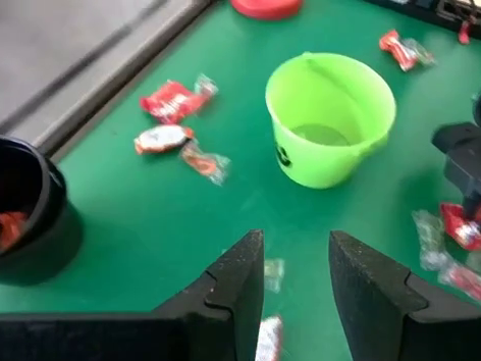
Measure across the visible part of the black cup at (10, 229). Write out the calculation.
True span: about 14.8 cm
Endpoints: (10, 138), (10, 282)
Apparent span = 282 - 138 = 144 px
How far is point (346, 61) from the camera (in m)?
0.410
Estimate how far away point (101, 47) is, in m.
1.768
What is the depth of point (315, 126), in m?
0.496
